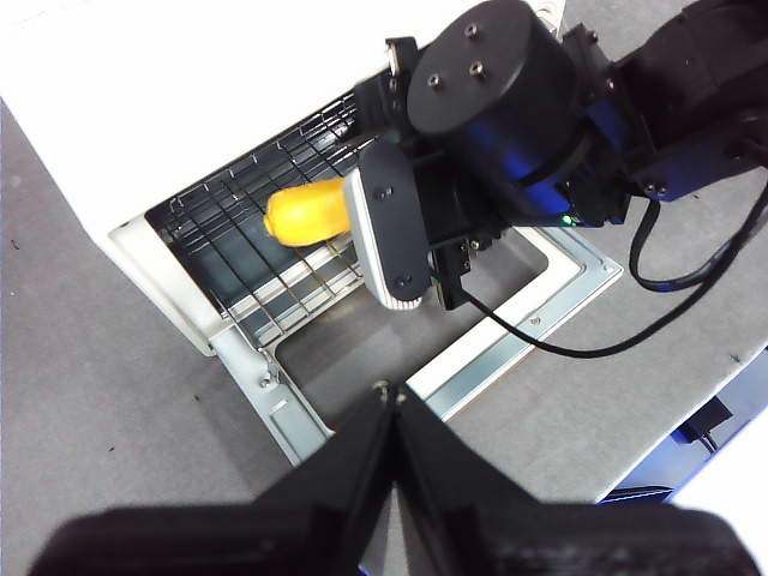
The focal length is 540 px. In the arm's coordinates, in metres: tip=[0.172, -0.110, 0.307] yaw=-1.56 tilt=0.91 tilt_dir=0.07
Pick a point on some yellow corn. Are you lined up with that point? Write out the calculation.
Yellow corn: at (303, 215)
Where the gripper would land if lowered vertically: (427, 556)
Offset right in the image: about -0.069 m
Offset up in the image: about 0.183 m
Image right, in the arm's axes = (cos(yaw), sin(yaw)) = (cos(-1.56), sin(-1.56)) = (0.011, -1.000)
Image up, in the arm's axes = (-sin(yaw), cos(yaw)) = (1.000, 0.011)
Move = offset right * image right + offset up * image up = -0.069 * (0.011, -1.000) + 0.183 * (1.000, 0.011) = (0.182, 0.071) m
New position = tip + move = (0.172, -0.110) + (0.182, 0.071) = (0.354, -0.039) m
Distance to move = sqrt(0.182^2 + 0.071^2) = 0.195 m
Lined up (within 0.02 m)? 0.195 >= 0.02, so no
